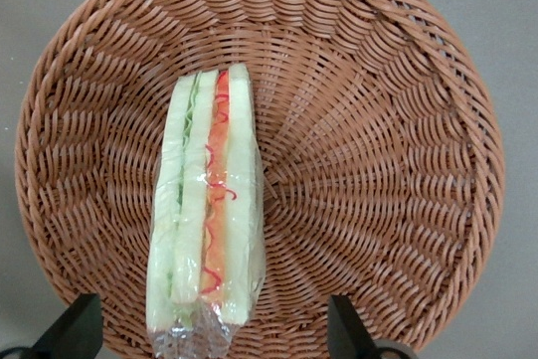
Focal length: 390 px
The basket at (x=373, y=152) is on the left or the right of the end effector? Right, as far as I can tell.
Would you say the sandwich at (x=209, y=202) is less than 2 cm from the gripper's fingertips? no
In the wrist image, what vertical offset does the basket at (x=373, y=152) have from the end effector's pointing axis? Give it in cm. 5.2 cm up relative to the gripper axis.
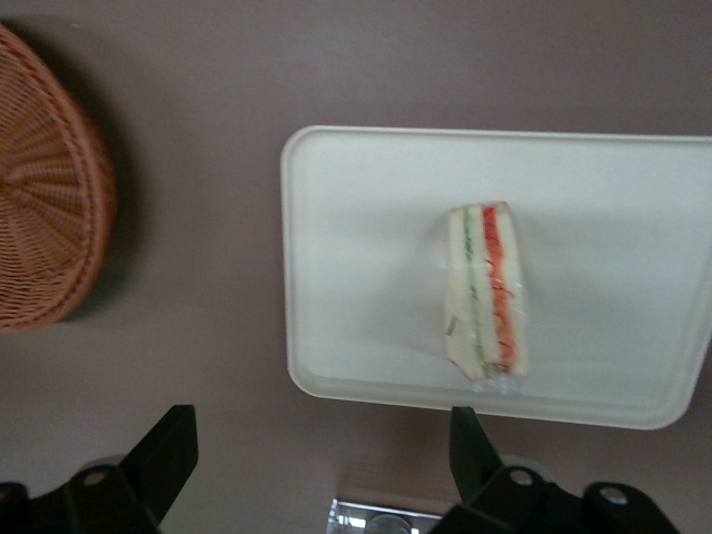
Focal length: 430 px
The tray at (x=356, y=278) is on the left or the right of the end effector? Right, as far as I can tell.
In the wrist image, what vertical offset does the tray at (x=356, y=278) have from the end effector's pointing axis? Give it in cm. 0.6 cm up relative to the gripper axis.
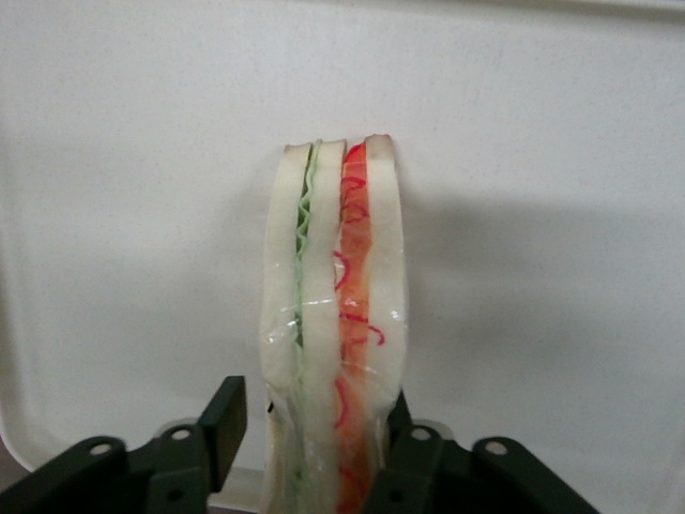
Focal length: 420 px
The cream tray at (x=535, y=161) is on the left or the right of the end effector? Right, as far as I can tell.
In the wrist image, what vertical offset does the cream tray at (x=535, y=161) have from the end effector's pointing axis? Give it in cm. 9.2 cm up relative to the gripper axis.
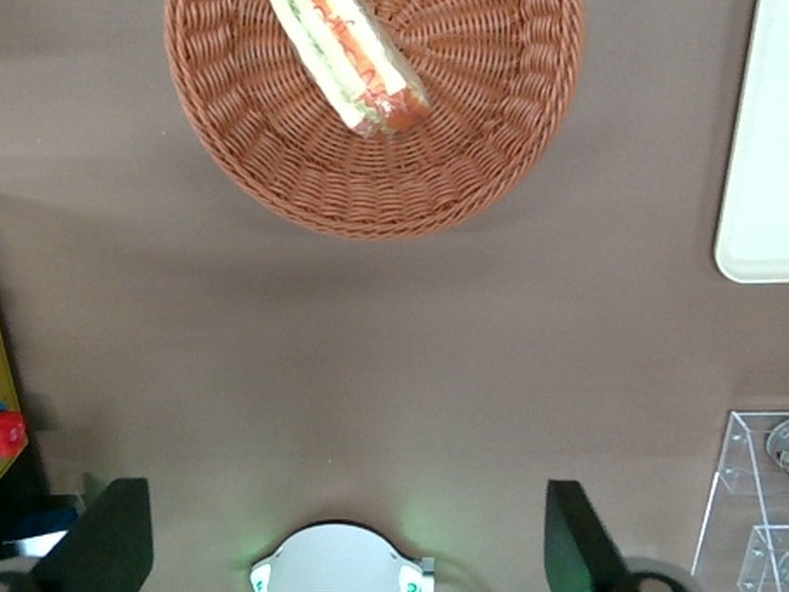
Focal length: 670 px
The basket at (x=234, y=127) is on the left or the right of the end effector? Left, as far as I can tell.
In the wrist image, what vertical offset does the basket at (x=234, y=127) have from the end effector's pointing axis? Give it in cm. 10.5 cm up relative to the gripper axis.
